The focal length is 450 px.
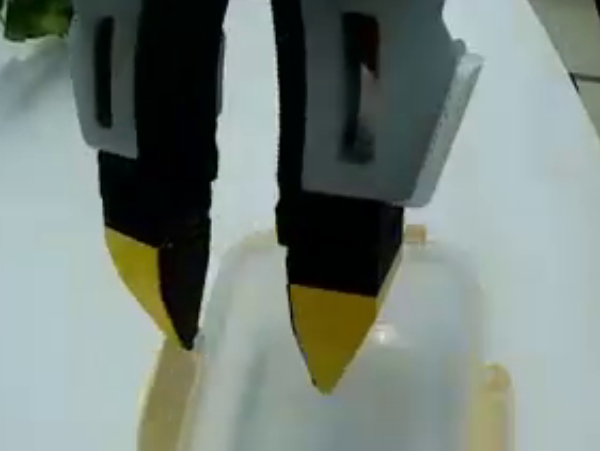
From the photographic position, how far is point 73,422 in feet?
0.758

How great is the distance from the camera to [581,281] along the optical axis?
232mm

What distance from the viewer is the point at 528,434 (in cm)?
18.5

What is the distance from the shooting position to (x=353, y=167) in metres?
0.084

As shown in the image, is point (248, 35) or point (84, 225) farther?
point (248, 35)

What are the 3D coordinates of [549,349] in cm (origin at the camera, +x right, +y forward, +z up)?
(13.2, 21.1, -6.7)

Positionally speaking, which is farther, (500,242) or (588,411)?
(500,242)

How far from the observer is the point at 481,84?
0.368m

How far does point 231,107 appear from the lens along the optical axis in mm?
393

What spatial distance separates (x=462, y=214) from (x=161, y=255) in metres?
0.214

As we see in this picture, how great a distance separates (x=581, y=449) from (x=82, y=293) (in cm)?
32.0

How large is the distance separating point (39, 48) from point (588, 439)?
0.850 meters

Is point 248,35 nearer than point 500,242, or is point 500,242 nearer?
point 500,242

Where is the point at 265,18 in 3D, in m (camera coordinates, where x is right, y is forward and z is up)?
(-0.051, 0.508, 0.248)

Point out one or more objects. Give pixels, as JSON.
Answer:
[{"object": "clear plastic food container", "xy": [346, 445]}]

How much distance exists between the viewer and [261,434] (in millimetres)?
212

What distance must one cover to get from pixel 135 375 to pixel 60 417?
0.061 meters

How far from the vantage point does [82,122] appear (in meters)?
0.108
